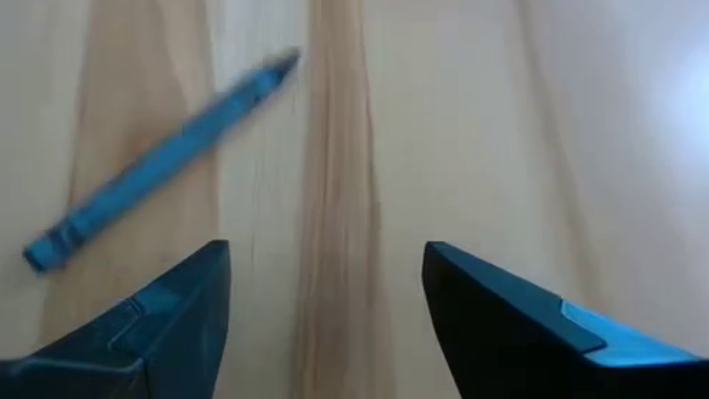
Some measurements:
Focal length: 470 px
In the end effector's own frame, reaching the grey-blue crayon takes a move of 44 millimeters to the left, 21 millimeters up and 14 millimeters forward.
